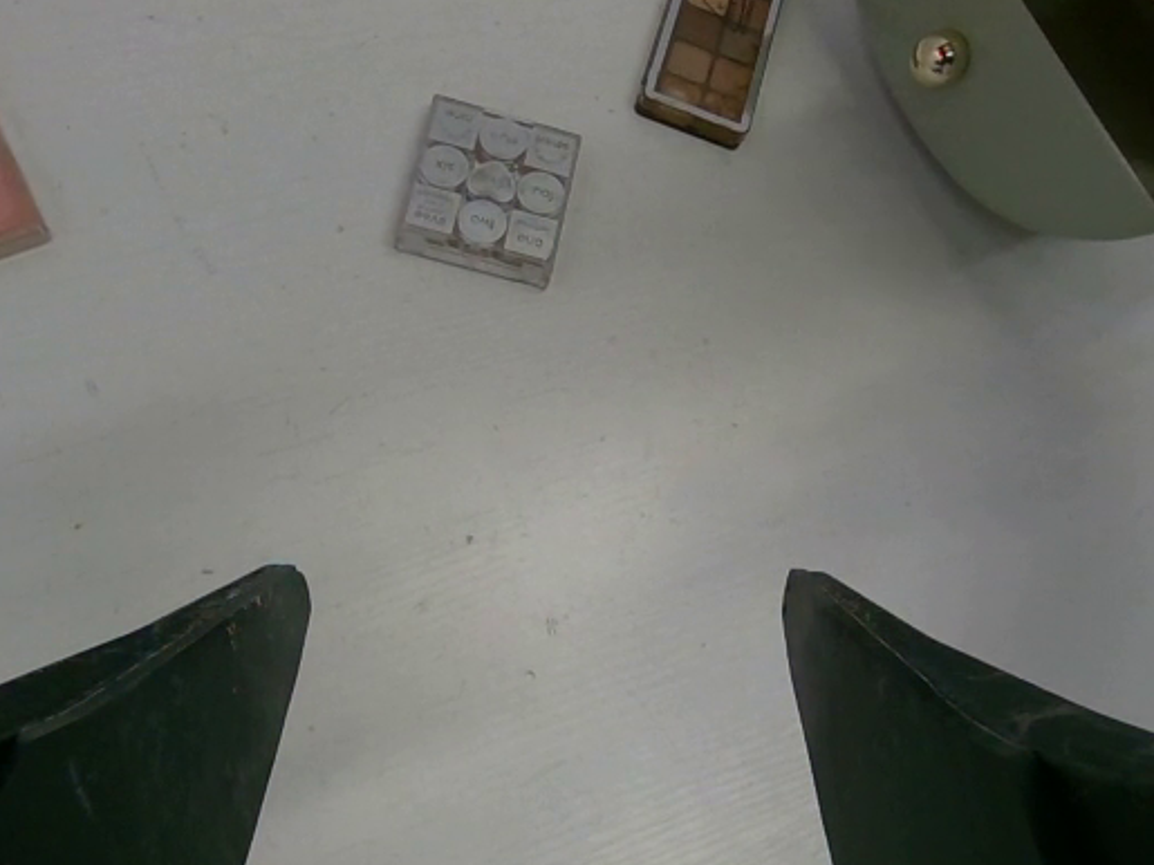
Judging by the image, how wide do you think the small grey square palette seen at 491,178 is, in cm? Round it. ~6 cm
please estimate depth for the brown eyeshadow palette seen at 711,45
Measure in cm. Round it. ~41 cm
